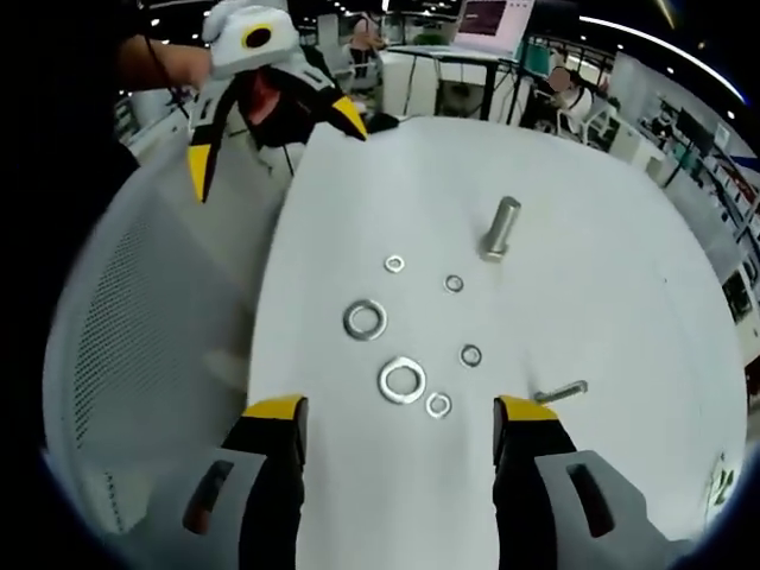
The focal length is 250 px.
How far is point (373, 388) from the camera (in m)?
0.17
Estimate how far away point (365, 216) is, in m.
0.27
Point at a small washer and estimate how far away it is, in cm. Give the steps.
Location: (399, 362)
Edge pixels: (379, 380), (425, 380)
Apparent size = 425 - 379 = 46 px
True size ~ 3.4 cm
Distance = focal length * true size / apparent size = 250 * 3.4 / 46 = 18.5 cm
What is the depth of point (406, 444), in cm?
15.2
